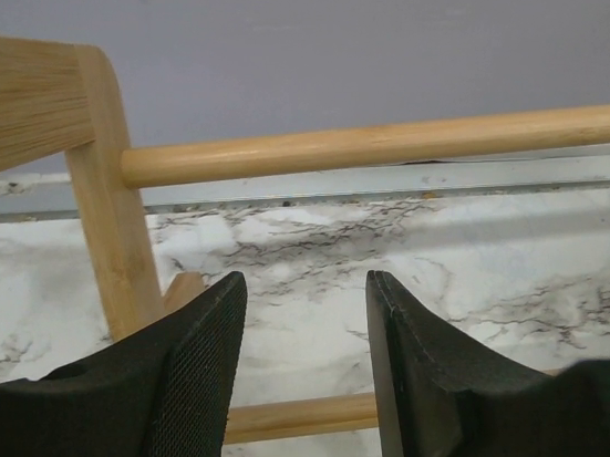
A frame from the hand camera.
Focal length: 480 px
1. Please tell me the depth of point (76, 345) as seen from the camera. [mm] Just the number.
274
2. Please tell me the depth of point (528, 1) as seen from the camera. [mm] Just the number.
220
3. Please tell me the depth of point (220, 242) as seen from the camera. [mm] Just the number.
298
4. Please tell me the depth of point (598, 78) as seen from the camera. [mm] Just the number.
267
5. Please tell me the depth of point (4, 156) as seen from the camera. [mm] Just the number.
111
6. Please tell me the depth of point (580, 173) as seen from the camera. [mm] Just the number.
310
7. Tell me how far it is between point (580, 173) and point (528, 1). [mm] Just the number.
138
